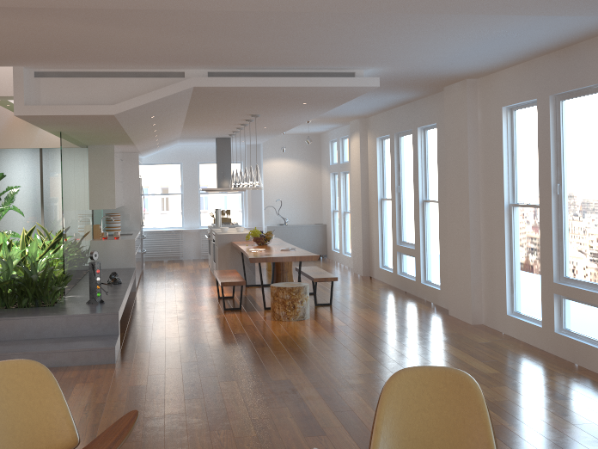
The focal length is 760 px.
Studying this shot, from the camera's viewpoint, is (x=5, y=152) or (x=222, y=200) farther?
(x=222, y=200)

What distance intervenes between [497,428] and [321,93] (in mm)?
4069

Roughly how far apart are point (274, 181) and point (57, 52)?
10.7 metres

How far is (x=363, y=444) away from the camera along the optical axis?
469 cm

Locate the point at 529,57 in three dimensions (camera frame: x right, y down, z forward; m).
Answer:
(2.12, -1.54, 6.94)

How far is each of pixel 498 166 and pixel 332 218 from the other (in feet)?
27.2

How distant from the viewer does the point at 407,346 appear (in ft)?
24.4

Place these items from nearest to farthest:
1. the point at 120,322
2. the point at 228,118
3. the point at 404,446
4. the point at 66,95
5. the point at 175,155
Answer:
the point at 404,446 → the point at 66,95 → the point at 120,322 → the point at 228,118 → the point at 175,155

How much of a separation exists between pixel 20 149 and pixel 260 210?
6.27m

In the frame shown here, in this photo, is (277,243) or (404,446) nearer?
(404,446)

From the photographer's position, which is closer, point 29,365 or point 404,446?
point 404,446

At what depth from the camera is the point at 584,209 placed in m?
6.46

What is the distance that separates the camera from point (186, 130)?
12.4 metres

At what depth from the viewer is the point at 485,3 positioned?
4.44 metres

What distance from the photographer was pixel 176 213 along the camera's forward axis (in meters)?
17.0

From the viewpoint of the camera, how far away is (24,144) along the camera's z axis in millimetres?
11995

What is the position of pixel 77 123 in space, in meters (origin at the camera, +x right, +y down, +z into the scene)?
(-2.27, -1.04, 7.77)

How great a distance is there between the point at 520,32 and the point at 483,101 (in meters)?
2.47

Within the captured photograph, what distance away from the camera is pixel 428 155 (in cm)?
1035

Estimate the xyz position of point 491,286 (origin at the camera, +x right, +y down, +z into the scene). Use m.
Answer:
(2.06, 0.67, 8.22)

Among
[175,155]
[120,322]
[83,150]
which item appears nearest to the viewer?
[120,322]

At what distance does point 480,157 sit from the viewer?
8343mm

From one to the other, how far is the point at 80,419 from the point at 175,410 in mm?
652
